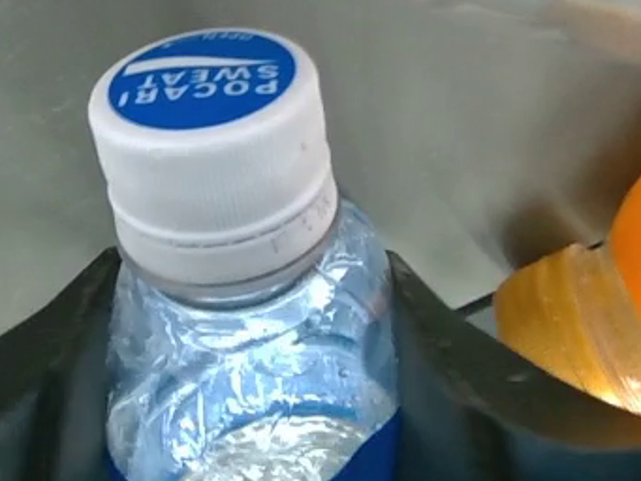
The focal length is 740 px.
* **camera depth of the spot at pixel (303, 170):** 9 centimetres
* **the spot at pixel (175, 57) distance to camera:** 10 centimetres
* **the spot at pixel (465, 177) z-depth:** 15 centimetres
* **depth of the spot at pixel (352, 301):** 11 centimetres
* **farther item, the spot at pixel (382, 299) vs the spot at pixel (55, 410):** the spot at pixel (382, 299)
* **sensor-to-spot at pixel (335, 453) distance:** 10 centimetres
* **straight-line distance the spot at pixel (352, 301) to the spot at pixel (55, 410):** 5 centimetres
